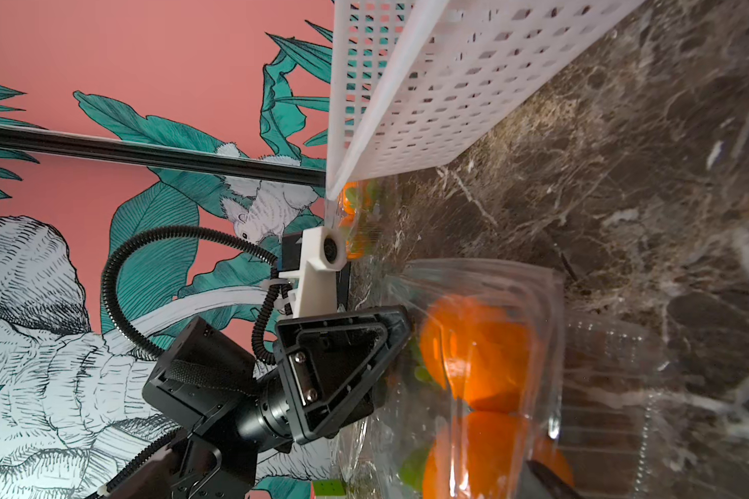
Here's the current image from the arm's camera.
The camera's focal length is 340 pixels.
(1) What's the sideways correction so the jaws line up with the white perforated basket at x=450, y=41? A rough figure will do.
Solution: 42mm right.
(2) I need the approach-axis distance from the fingertips to the white perforated basket. A rough figure will do.
Solution: 95mm.
